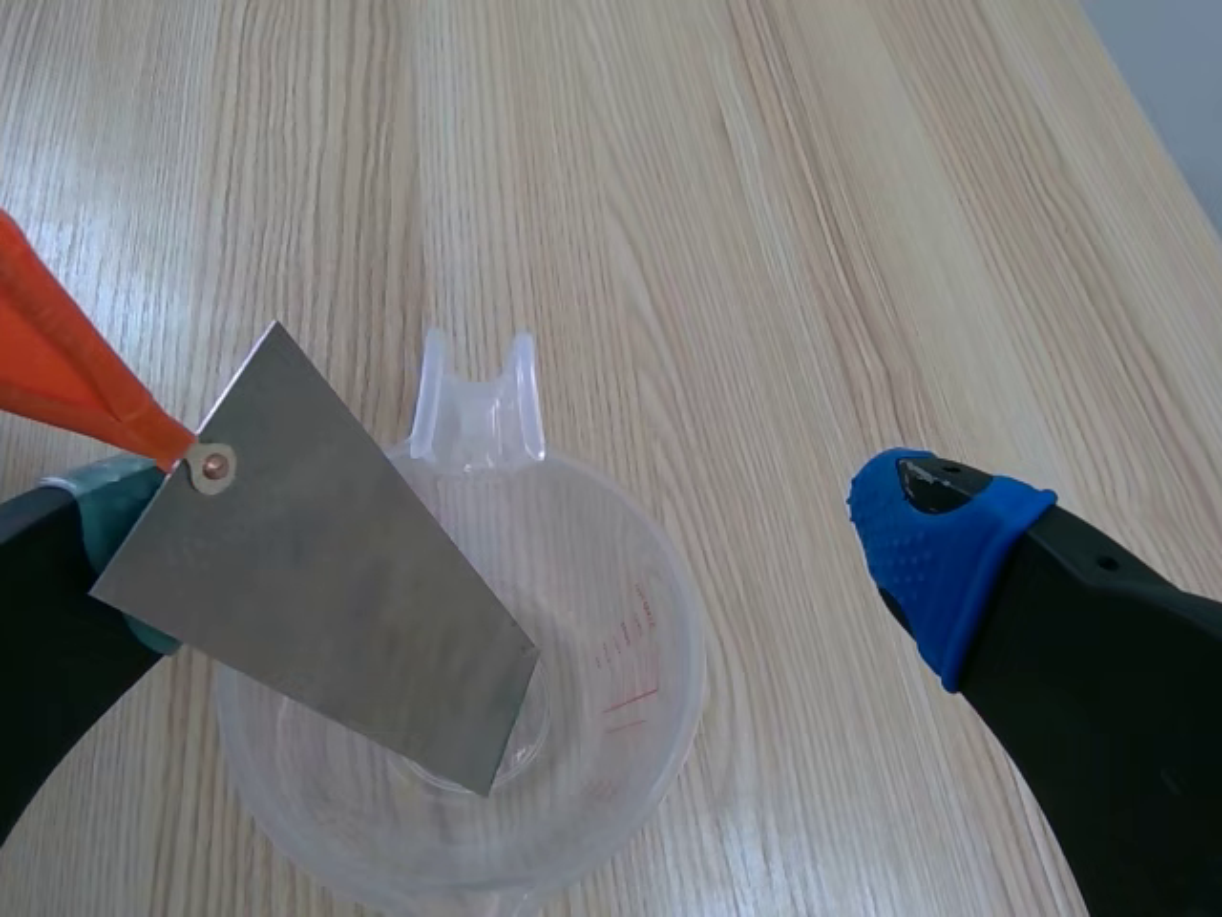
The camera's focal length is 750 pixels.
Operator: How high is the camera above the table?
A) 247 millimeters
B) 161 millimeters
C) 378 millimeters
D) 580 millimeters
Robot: A)
